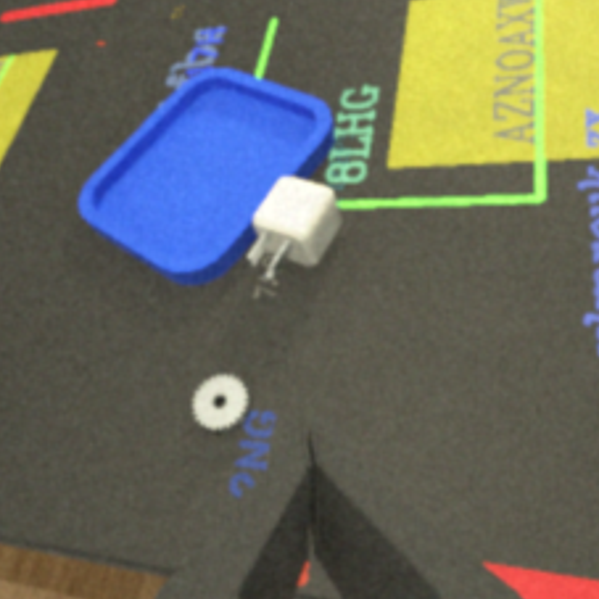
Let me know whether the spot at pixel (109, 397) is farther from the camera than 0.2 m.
Yes.
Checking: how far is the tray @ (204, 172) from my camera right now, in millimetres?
It's roughly 352 mm from the lens.
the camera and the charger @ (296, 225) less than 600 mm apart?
Yes.
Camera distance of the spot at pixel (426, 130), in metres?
0.332 m, roughly.
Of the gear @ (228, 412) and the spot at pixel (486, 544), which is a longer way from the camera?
The gear @ (228, 412) is the farther one.
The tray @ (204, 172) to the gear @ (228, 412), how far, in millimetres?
Around 148 mm.
